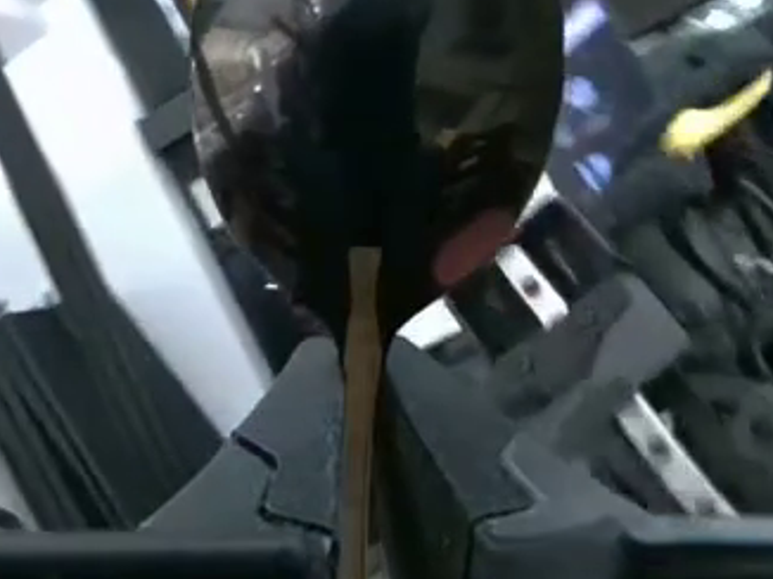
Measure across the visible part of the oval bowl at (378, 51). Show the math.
Real size ≈ 4.5 cm
Edges: (194, 78), (561, 69)
Apparent size = √((561 − 194)² + (78 − 69)²) = 367 px
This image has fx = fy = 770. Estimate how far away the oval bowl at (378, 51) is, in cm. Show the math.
Distance from the camera = focal length × real size ÷ apparent size = 770 × 4.5 ÷ 367 = 9.4 cm
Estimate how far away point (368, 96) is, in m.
0.092
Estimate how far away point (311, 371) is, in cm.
9.1
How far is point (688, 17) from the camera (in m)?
3.016
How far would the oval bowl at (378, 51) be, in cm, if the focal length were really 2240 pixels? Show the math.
Distance from the camera = focal length × real size ÷ apparent size = 2240 × 4.5 ÷ 367 = 27.5 cm
